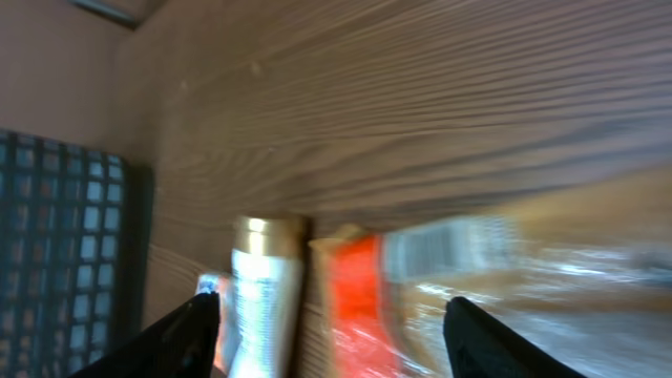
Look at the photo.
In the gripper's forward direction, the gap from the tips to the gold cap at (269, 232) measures 132 mm.
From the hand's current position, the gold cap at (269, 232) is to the left.
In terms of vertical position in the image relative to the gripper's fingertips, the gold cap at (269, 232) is further up.
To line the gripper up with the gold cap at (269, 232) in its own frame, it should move 45 mm left and 56 mm down.
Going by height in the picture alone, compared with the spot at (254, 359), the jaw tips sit higher.
